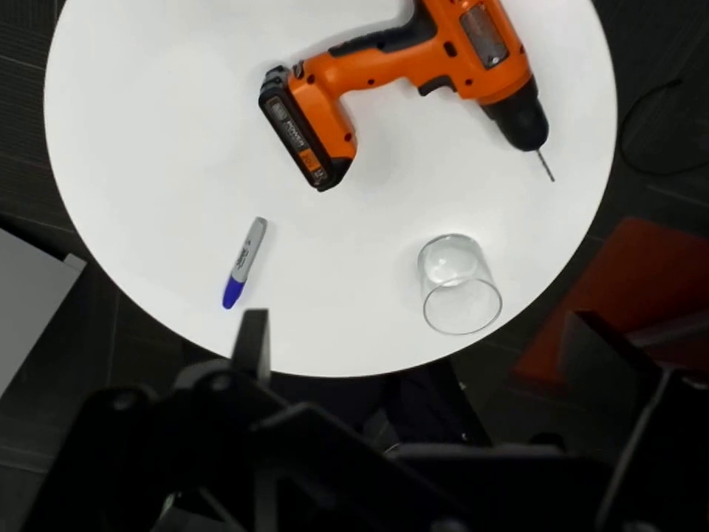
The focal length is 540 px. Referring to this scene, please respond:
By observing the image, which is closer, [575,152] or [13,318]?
[575,152]

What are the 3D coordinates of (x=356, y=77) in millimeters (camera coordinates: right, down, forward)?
(1, -173, 501)

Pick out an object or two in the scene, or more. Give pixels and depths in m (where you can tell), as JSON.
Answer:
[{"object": "clear glass cup", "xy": [457, 289]}, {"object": "round white table", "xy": [152, 133], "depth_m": 0.560}, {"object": "marker", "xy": [245, 261], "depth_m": 0.650}]

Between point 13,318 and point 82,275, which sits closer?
point 13,318

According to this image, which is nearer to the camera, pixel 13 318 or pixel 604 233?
pixel 13 318

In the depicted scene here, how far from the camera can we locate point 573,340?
0.518 ft

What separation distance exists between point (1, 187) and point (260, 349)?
1.553 m

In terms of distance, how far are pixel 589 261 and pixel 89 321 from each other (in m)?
1.562

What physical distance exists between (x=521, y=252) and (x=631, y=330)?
137.0cm

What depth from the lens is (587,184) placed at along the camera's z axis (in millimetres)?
614

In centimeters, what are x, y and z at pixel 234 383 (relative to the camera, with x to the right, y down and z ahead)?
(-2.6, 2.5, 11.4)

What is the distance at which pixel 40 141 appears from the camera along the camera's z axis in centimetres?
129.7

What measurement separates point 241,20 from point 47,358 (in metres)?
1.717

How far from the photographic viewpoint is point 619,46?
4.262 feet

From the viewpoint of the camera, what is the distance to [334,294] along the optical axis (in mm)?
696

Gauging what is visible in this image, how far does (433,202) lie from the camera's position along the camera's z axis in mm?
619

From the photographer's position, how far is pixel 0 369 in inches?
45.09

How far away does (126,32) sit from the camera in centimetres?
50.2
